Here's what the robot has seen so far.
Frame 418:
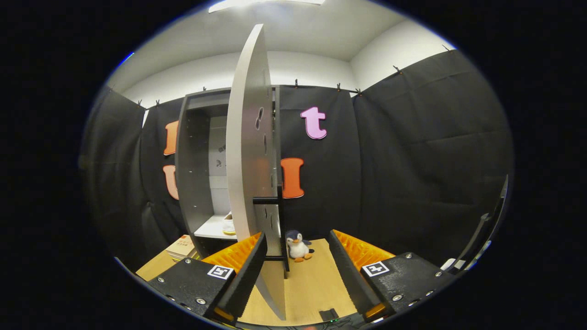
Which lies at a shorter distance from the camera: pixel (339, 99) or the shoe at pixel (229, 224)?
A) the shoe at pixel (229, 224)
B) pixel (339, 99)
A) the shoe at pixel (229, 224)
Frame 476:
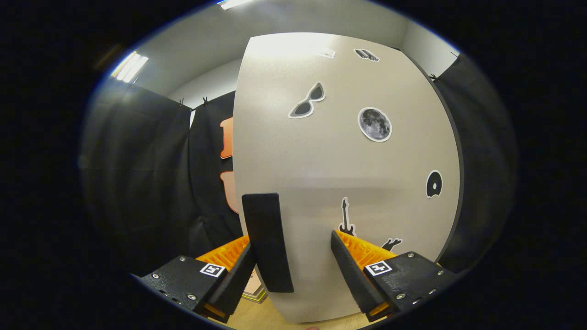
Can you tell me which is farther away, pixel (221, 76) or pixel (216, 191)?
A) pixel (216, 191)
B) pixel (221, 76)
B) pixel (221, 76)
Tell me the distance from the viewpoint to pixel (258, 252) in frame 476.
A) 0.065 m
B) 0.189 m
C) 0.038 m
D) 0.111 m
D) 0.111 m
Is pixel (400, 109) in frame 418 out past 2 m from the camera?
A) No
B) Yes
A) No
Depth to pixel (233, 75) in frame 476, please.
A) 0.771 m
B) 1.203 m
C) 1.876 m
B) 1.203 m
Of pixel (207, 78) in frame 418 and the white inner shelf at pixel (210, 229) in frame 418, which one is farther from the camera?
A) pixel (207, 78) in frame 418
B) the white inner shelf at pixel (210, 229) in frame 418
A) pixel (207, 78) in frame 418
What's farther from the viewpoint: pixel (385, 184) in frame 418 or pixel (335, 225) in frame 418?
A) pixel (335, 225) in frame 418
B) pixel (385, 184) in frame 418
A) pixel (335, 225) in frame 418
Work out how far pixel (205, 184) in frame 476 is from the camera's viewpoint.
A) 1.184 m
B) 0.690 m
B) 0.690 m
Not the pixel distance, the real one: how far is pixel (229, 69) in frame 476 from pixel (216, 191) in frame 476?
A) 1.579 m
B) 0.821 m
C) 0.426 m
A) 1.579 m
